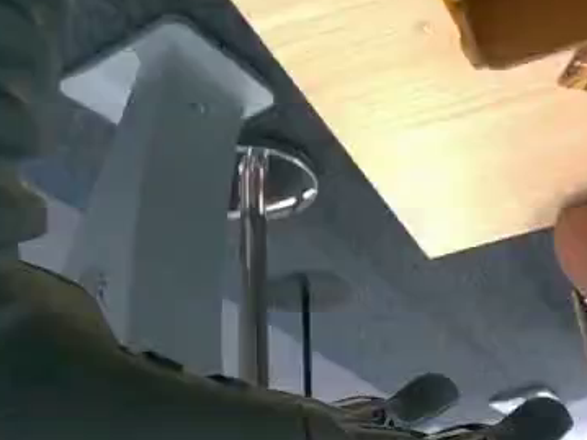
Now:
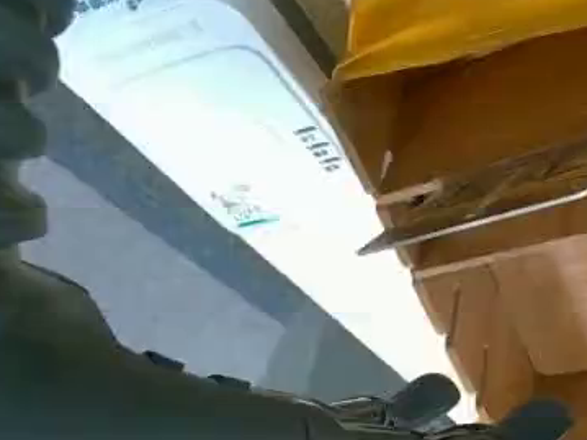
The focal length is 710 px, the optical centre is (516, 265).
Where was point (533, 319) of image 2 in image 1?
out of view
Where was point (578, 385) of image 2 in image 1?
out of view
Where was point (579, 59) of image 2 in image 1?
out of view
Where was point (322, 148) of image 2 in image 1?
out of view
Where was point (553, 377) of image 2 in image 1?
out of view
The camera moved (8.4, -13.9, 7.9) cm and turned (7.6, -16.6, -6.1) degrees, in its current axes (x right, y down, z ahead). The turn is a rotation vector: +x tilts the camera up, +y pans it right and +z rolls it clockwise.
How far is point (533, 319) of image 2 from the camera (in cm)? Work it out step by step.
Same point in image 1: out of view, so can't triangulate
Depth by eye ≈ 27.3 cm
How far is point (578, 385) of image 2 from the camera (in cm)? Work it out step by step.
Same point in image 1: out of view, so can't triangulate
Depth by eye ≈ 28.1 cm
